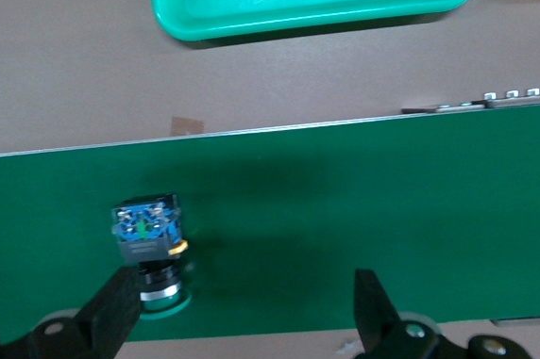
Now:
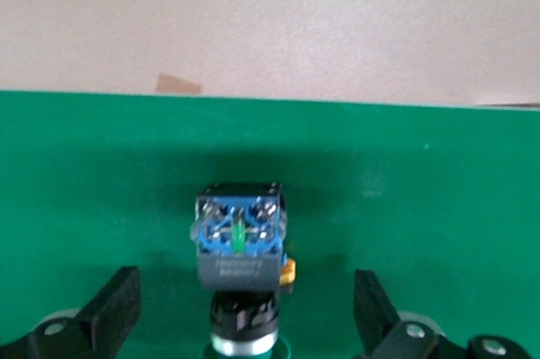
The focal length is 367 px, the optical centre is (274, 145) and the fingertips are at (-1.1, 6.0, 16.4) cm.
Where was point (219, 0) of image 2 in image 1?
[209, 59]
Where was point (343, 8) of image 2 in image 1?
[296, 53]
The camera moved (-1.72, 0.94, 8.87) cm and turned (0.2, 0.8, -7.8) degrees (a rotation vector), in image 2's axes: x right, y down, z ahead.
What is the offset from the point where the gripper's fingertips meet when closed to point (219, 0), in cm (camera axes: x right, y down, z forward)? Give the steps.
In image 1: (209, 59)
Lens distortion: small
Corrected for the turn = (209, 59) rotated by (-0.2, -0.8, 7.8) degrees = (216, 52)
Parallax in y = 52 - 0 = 52 px
Pixels from centre = 52 - 145 = -93 px
Depth = (focal length * move down - pixels from centre * move ahead) / parallax = (367 * 0.94 - (-93) * 8.87) / 52 = (344.98 - (-824.91)) / 52 = 1169.89 / 52 = 22.5 cm
Right of the camera = (x - centre x) * depth / focal length = (219 - 274) * 22.5 / 367 = -3.4 cm
Down from the camera = (y - centre y) * depth / focal length = (0 - 145) * 22.5 / 367 = -8.9 cm
Offset = (right, down, depth) - fingertips = (-3.4, -8.9, 22.5) - (-1.1, 6.0, 16.4) = (-2.3, -14.9, 6.1) cm
Between the fingers? no
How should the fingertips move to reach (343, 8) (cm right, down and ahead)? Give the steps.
In image 1: (296, 53)
Lens distortion: small
Corrected for the turn = (296, 53) rotated by (-0.2, -0.8, 7.8) degrees = (303, 58)
Parallax in y = 58 - 8 = 50 px
Pixels from centre = 58 - 145 = -87 px
Depth = (focal length * move down - pixels from centre * move ahead) / parallax = (367 * 0.94 - (-87) * 8.87) / 50 = (344.98 - (-771.69)) / 50 = 1116.67 / 50 = 22.3 cm
Right of the camera = (x - centre x) * depth / focal length = (343 - 274) * 22.3 / 367 = 4.2 cm
Down from the camera = (y - centre y) * depth / focal length = (8 - 145) * 22.3 / 367 = -8.3 cm
Offset = (right, down, depth) - fingertips = (4.2, -8.3, 22.3) - (-1.1, 6.0, 16.4) = (5.3, -14.3, 5.9) cm
Between the fingers? no
